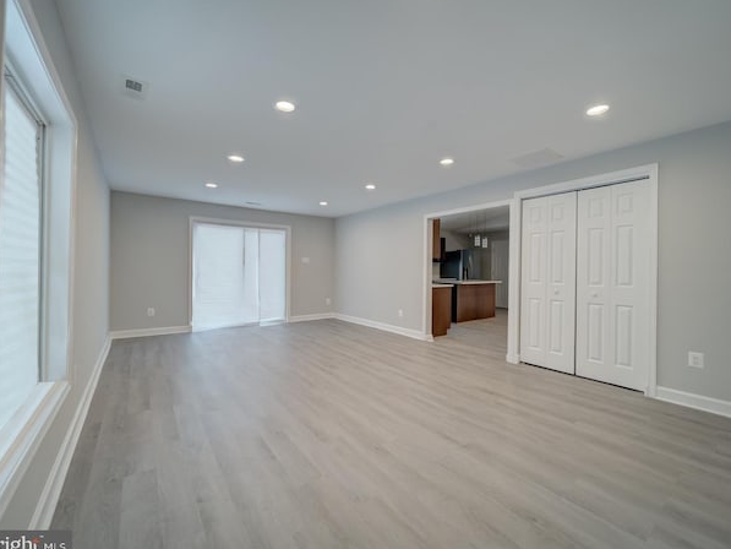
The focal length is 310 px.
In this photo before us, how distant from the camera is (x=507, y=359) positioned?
4187 millimetres

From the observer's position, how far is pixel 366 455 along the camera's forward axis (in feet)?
6.84

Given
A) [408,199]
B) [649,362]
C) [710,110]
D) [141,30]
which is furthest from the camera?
[408,199]

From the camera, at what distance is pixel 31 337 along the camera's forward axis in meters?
1.74

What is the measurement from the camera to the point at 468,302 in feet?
24.6

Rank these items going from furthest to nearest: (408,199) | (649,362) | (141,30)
(408,199) → (649,362) → (141,30)

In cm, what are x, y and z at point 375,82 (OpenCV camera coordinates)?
(7, -131, 210)

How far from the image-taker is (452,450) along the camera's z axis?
214 cm

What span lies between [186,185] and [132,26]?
356 cm

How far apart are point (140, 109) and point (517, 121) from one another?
3135 mm

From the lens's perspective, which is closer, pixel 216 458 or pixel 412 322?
pixel 216 458

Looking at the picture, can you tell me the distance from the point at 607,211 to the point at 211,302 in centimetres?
657

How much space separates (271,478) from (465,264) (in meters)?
8.51

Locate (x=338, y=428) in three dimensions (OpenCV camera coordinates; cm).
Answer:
(-20, 117, 243)

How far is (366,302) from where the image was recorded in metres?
6.72

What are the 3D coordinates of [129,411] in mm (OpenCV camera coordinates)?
(-1983, 1145, 2685)

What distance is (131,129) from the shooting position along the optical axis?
2.91 m

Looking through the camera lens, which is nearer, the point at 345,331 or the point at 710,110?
the point at 710,110

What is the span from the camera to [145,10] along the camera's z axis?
1542 millimetres

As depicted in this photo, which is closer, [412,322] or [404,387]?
[404,387]

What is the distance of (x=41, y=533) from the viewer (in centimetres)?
119

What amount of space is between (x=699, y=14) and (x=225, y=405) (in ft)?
13.2

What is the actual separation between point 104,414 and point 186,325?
3579 millimetres
